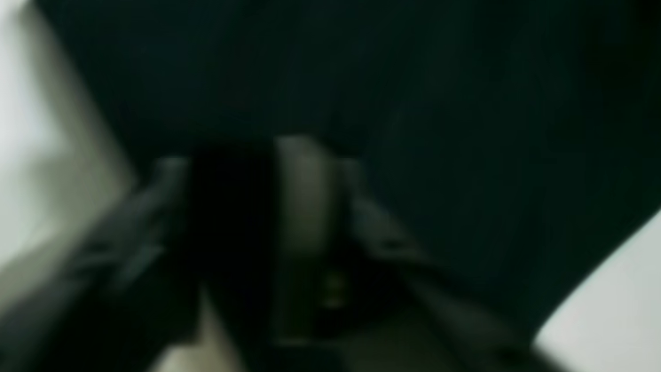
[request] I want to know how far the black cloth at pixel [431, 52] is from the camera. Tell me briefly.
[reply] The black cloth at pixel [431, 52] sits 169 millimetres from the camera.
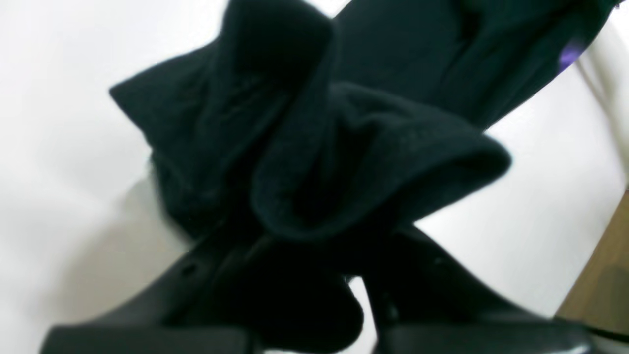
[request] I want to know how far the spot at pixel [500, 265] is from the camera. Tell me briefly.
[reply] The spot at pixel [500, 265] sits 232 millimetres from the camera.
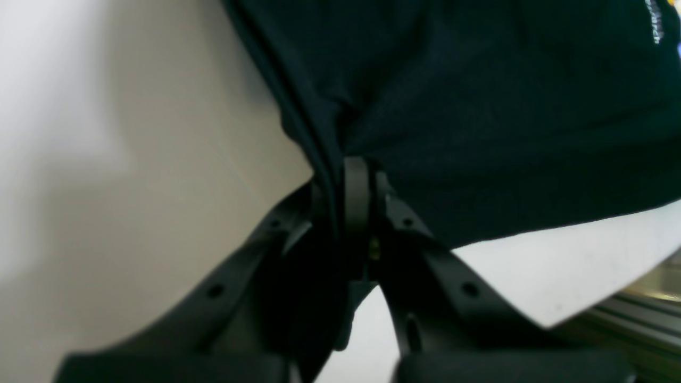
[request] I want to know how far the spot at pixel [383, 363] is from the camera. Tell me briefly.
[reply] The spot at pixel [383, 363] sits 191 millimetres from the camera.
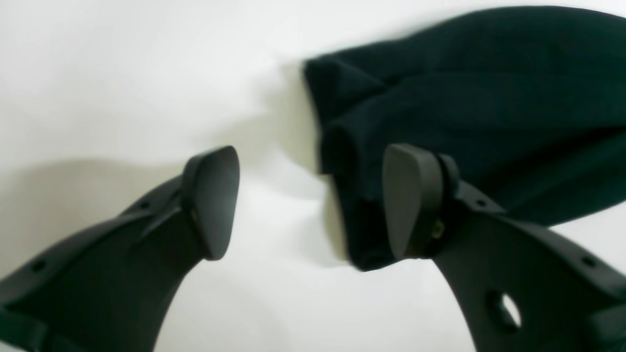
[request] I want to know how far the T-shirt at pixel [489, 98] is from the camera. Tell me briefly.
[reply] The T-shirt at pixel [489, 98] sits 182 millimetres from the camera.
